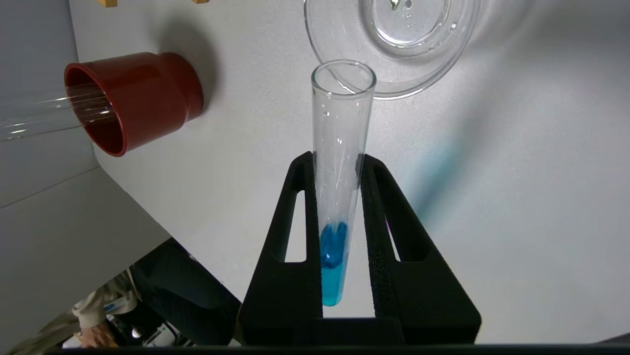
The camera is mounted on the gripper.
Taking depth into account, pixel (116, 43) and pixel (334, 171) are 14.8 in apart.
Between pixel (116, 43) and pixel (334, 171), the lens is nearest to pixel (334, 171).
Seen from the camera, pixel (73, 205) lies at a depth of 23.5 in.
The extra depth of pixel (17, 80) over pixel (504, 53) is 8.8 in.
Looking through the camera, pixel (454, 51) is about 7.1 in away.
